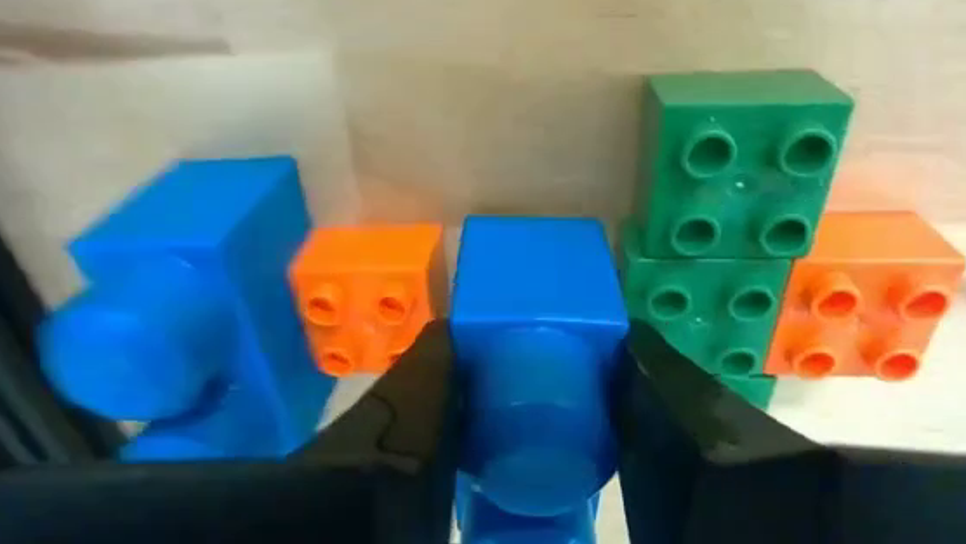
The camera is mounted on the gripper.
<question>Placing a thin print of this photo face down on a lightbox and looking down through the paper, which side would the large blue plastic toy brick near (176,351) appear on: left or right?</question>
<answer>Right</answer>
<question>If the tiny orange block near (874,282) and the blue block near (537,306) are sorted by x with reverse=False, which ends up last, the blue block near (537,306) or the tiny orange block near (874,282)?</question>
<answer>The tiny orange block</answer>
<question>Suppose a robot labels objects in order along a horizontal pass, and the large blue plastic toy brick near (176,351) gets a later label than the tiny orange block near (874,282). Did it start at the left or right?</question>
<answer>Right</answer>
